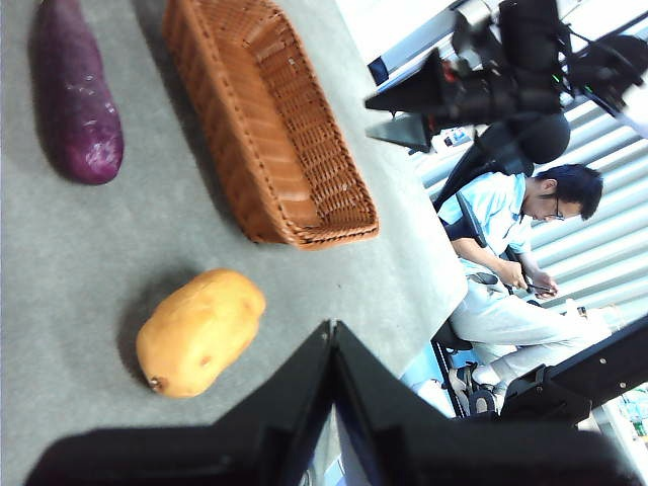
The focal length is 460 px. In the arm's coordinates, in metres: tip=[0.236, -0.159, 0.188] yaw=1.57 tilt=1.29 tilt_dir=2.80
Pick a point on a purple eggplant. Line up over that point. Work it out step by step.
Purple eggplant: at (76, 97)
Where the gripper would land: (43, 471)
Error right in the image ≈ -0.081 m (measured parallel to the ground, though from here the point appears right of the landing spot)
Error up in the image ≈ 0.185 m
Image right, in the arm's axes = (cos(yaw), sin(yaw)) = (cos(1.57), sin(1.57)) = (0.001, 1.000)
Image up, in the arm's axes = (-sin(yaw), cos(yaw)) = (-1.000, 0.001)
Move = error right × image right + error up × image up = -0.081 × (0.001, 1.000) + 0.185 × (-1.000, 0.001) = (-0.185, -0.081) m
New position = tip + move = (0.236, -0.159) + (-0.185, -0.081) = (0.051, -0.240) m
Distance to move = √((-0.185)² + (-0.081)²) = 0.202 m
Lined up before moving (within 0.02 m)? 0.202 ≥ 0.02, so no
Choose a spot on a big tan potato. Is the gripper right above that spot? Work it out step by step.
Big tan potato: at (197, 329)
Where the gripper would land: (43, 471)
Error right in the image ≈ 0.031 m
Error up in the image ≈ 0.072 m
Image right, in the arm's axes = (cos(yaw), sin(yaw)) = (cos(1.57), sin(1.57)) = (0.001, 1.000)
Image up, in the arm's axes = (-sin(yaw), cos(yaw)) = (-1.000, 0.001)
Move = error right × image right + error up × image up = 0.031 × (0.001, 1.000) + 0.072 × (-1.000, 0.001) = (-0.072, 0.031) m
New position = tip + move = (0.236, -0.159) + (-0.072, 0.031) = (0.164, -0.128) m
Distance to move = √((-0.072)² + 0.031²) = 0.078 m
Lined up (within 0.02 m)? 0.078 ≥ 0.02, so no
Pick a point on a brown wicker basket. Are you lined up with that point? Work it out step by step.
Brown wicker basket: at (269, 122)
Where the gripper would land: (43, 471)
Error right in the image ≈ 0.079 m
Error up in the image ≈ 0.389 m
Image right, in the arm's axes = (cos(yaw), sin(yaw)) = (cos(1.57), sin(1.57)) = (0.001, 1.000)
Image up, in the arm's axes = (-sin(yaw), cos(yaw)) = (-1.000, 0.001)
Move = error right × image right + error up × image up = 0.079 × (0.001, 1.000) + 0.389 × (-1.000, 0.001) = (-0.389, 0.079) m
New position = tip + move = (0.236, -0.159) + (-0.389, 0.079) = (-0.153, -0.080) m
Distance to move = √((-0.389)² + 0.079²) = 0.397 m
Lined up (within 0.02 m)? 0.397 ≥ 0.02, so no
